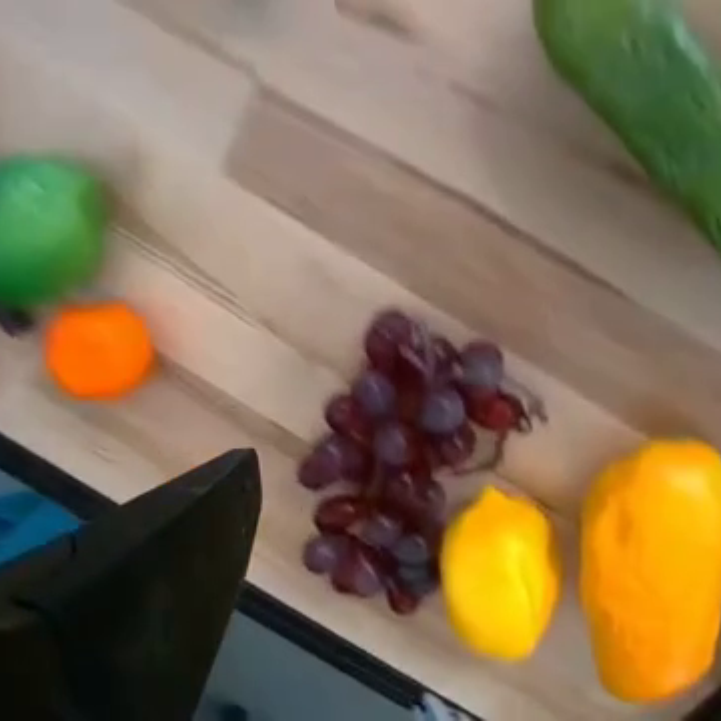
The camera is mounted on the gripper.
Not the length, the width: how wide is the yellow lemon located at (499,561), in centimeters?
4.8 centimeters
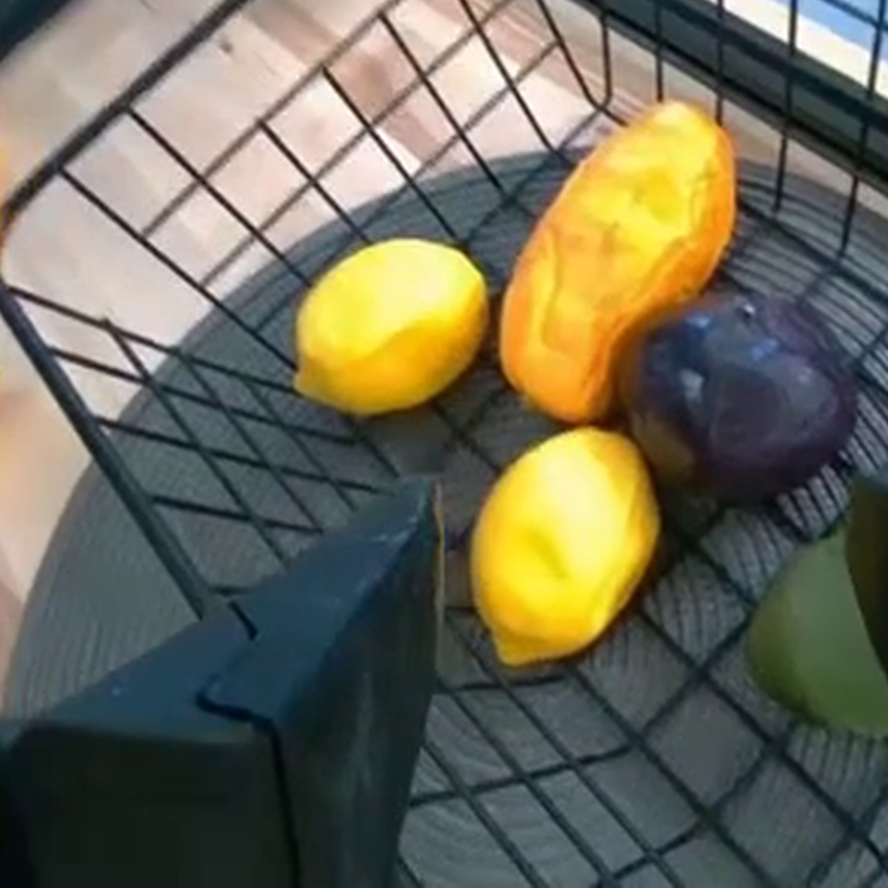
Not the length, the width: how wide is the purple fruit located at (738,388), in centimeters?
6.0 centimeters
